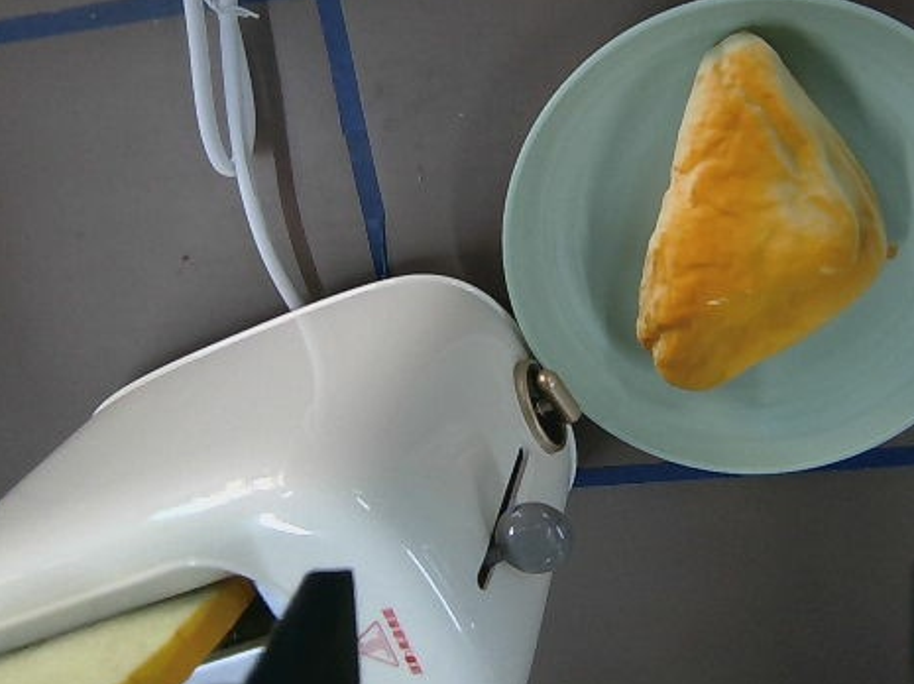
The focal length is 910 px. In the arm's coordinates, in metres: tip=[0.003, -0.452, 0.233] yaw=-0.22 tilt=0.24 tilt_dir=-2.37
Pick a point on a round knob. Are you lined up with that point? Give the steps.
Round knob: pixel (531, 531)
Spot straight below the gripper: (659, 261)
Error right in the picture ≈ -0.036 m
Error up in the picture ≈ -0.059 m
Picture right, in the arm's axes = (cos(yaw), sin(yaw)) = (cos(-0.22), sin(-0.22)) = (0.976, -0.218)
Picture up, in the arm's axes = (-sin(yaw), cos(yaw)) = (0.218, 0.976)
Move = error right * picture right + error up * picture up = -0.036 * (0.976, -0.218) + (-0.059) * (0.218, 0.976) = (-0.048, -0.050) m
Target = tip + move = (0.003, -0.452) + (-0.048, -0.050) = (-0.045, -0.502) m
Length of the move = sqrt((-0.048)^2 + (-0.050)^2) = 0.069 m
Lined up (within 0.02 m)? 0.069 >= 0.02, so no
